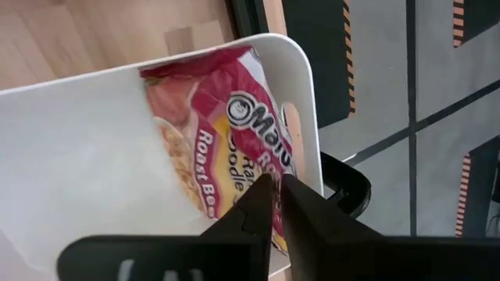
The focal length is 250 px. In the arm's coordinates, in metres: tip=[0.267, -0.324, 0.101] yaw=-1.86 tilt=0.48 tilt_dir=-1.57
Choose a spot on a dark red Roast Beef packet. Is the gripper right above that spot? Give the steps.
Dark red Roast Beef packet: at (226, 148)
Going straight down, the gripper lands at: (210, 139)
Offset right in the image ≈ -0.013 m (as if seen from straight overhead; perspective puts the point's pixel right of the landing spot)
Offset up in the image ≈ 0.012 m (as if seen from straight overhead; perspective puts the point's pixel below the landing spot)
Image right, in the arm's axes = (cos(yaw), sin(yaw)) = (cos(-1.86), sin(-1.86)) = (-0.285, -0.958)
Image up, in the arm's axes = (-sin(yaw), cos(yaw)) = (0.958, -0.285)
Move = offset right * image right + offset up * image up = -0.013 * (-0.285, -0.958) + 0.012 * (0.958, -0.285) = (0.015, 0.009) m
Goal = tip + move = (0.267, -0.324) + (0.015, 0.009) = (0.282, -0.315) m
Length of the move = sqrt(0.015^2 + 0.009^2) = 0.017 m
Lined up (within 0.02 m)? 0.017 < 0.02, so yes
